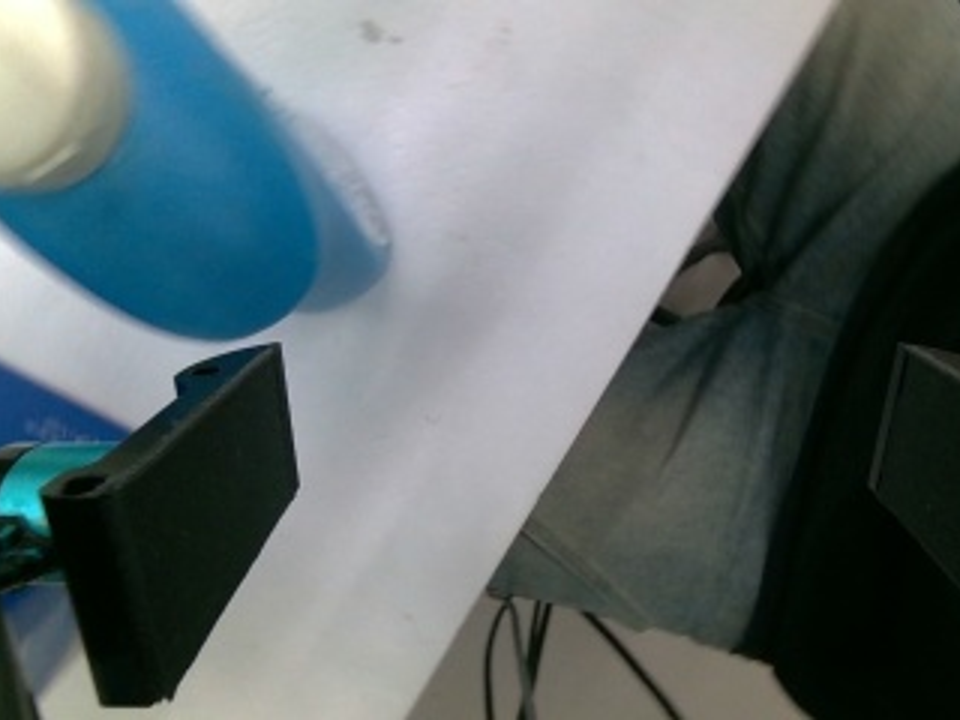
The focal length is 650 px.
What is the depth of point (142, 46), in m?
0.102
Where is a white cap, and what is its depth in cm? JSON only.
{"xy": [7, 67], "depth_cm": 8.4}
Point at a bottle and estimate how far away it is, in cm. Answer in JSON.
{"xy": [76, 103], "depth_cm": 9.1}
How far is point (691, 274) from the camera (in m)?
1.004
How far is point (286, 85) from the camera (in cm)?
26.8
